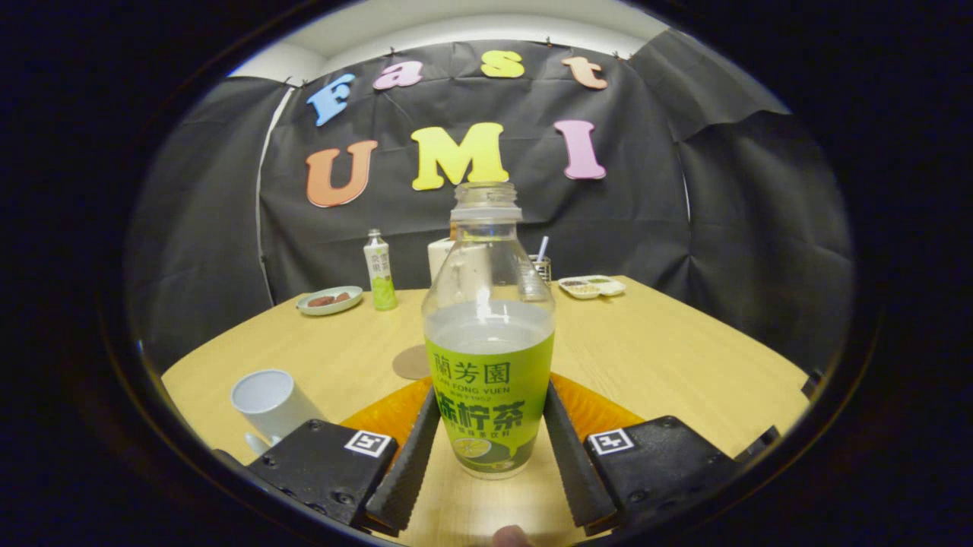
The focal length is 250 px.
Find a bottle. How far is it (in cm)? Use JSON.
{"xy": [488, 305], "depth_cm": 10.4}
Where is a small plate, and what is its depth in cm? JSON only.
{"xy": [312, 310], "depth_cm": 49.0}
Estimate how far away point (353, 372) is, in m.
0.280
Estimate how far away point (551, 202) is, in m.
0.780
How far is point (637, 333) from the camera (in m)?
0.354
